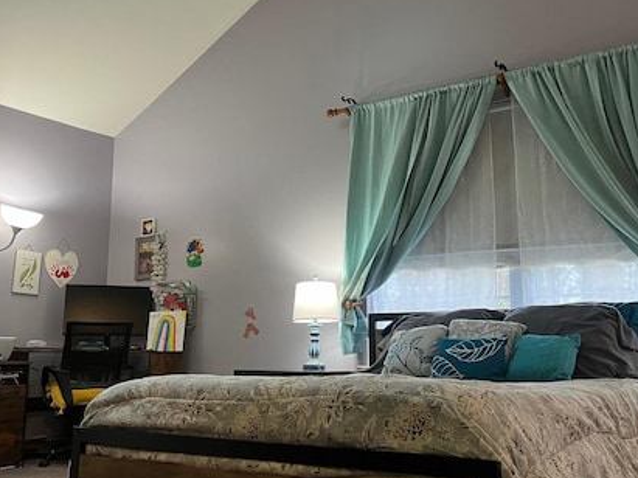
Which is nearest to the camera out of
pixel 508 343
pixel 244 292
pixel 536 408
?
pixel 536 408

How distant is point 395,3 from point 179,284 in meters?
2.50

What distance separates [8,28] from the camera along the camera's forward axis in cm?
448

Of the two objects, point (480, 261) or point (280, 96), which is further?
point (280, 96)

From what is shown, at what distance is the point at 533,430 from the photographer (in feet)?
5.85

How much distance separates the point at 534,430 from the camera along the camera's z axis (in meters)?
1.79

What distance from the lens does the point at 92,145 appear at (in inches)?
221

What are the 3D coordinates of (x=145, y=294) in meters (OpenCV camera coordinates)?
(-1.28, 0.41, 5.11)

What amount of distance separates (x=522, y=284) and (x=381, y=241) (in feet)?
2.83

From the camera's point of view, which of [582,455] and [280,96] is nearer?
[582,455]

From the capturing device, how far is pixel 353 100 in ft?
14.7

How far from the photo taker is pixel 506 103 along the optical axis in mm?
3962

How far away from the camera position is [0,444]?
425 cm

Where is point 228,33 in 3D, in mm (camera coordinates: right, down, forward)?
(-681, -1557, 5197)

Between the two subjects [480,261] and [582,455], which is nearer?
[582,455]

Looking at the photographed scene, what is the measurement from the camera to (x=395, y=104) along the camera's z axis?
4280 mm

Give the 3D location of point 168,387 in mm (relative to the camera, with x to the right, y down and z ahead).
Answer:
(-495, 487, 2282)

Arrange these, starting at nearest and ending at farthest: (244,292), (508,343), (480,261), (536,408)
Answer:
(536,408) → (508,343) → (480,261) → (244,292)

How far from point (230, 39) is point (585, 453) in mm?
4088

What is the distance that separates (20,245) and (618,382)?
4081mm

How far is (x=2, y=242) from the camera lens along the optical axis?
4889 mm

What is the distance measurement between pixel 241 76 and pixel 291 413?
3.60m

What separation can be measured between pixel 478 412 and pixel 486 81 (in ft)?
8.81
